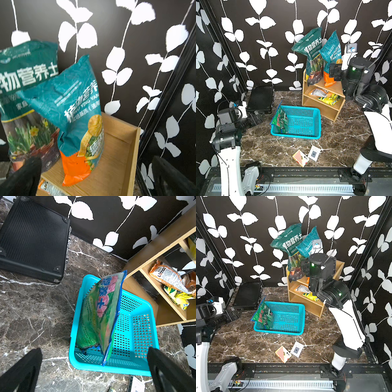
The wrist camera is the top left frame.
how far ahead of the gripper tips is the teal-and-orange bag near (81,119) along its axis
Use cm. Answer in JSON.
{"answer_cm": 16.7}

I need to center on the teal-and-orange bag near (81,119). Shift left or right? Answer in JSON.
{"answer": "left"}

